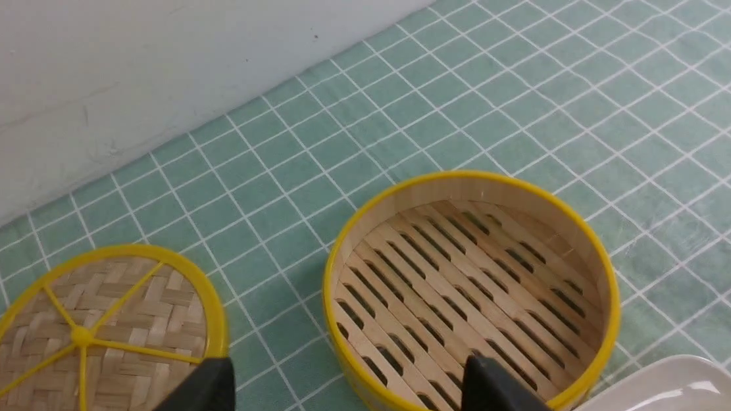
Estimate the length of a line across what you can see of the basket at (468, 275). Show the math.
True span ≈ 21.7 cm
Edges: (335, 348), (608, 256)
Span in pixels = √((608 - 335)² + (348 - 256)²) = 288 px
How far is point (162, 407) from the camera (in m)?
0.095
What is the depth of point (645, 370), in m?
0.448
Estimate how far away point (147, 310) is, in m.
0.534
